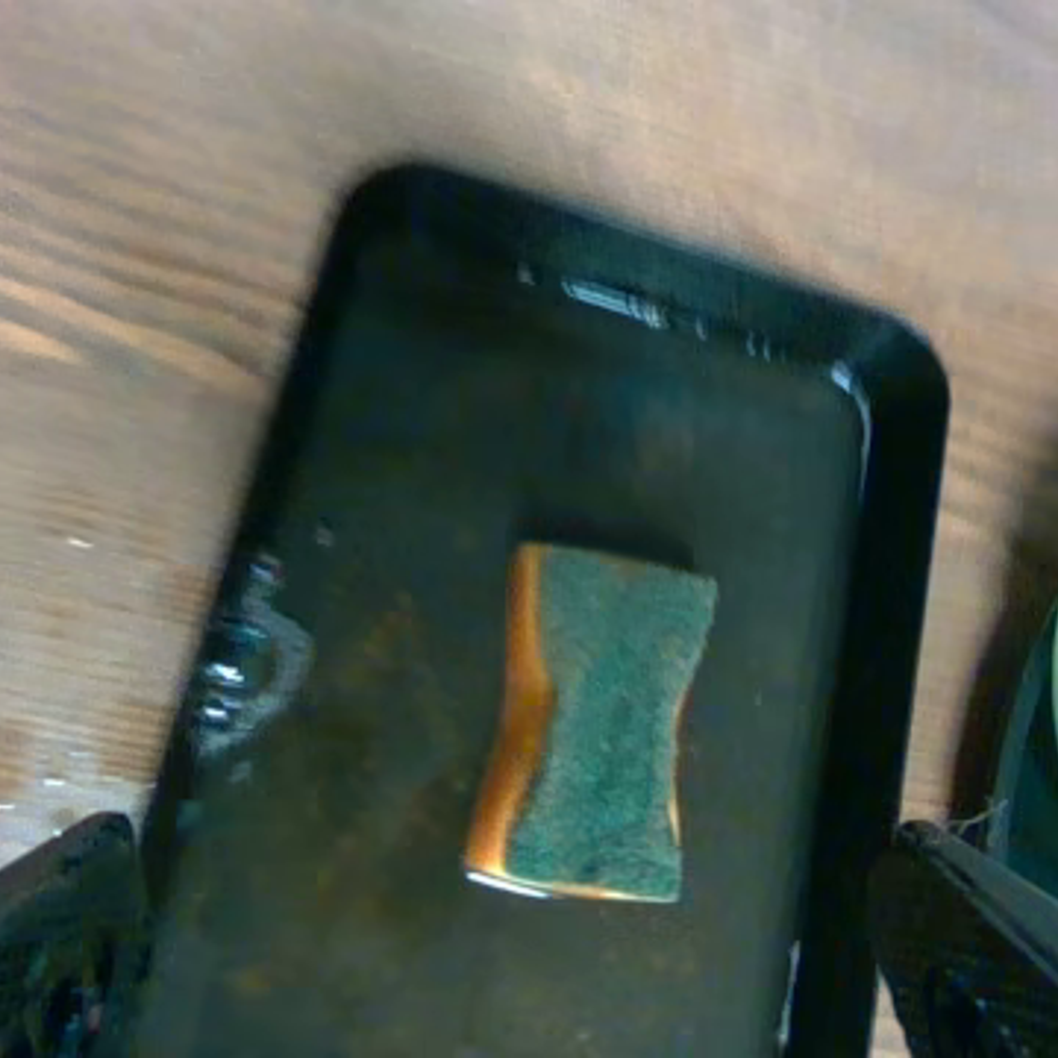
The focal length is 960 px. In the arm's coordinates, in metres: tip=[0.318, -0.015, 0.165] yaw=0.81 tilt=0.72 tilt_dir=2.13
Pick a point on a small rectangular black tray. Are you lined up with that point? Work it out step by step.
Small rectangular black tray: pixel (360, 733)
Where the gripper would land if lowered straight down: (369, 801)
Gap right in the image ≈ -0.004 m
Gap up in the image ≈ 0.018 m
Image right, in the arm's axes = (cos(yaw), sin(yaw)) = (cos(0.81), sin(0.81)) = (0.689, 0.724)
Image up, in the arm's axes = (-sin(yaw), cos(yaw)) = (-0.724, 0.689)
Move = gap right × image right + gap up × image up = -0.004 × (0.689, 0.724) + 0.018 × (-0.724, 0.689) = (-0.016, 0.010) m
Target = tip + move = (0.318, -0.015) + (-0.016, 0.010) = (0.302, -0.005) m
Length of the move = √((-0.016)² + 0.010²) = 0.019 m
Lined up (within 0.02 m)? 0.019 < 0.02, so yes
